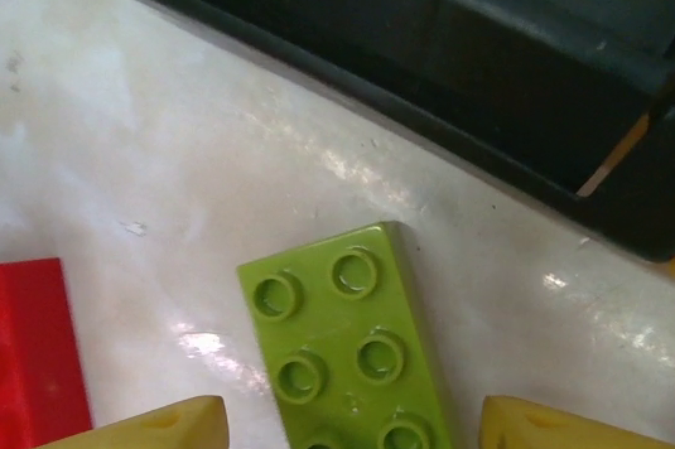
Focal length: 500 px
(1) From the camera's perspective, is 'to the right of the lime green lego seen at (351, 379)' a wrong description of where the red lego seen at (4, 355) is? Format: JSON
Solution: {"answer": "yes"}
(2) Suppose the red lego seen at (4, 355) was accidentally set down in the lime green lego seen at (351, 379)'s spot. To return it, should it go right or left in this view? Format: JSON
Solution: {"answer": "left"}
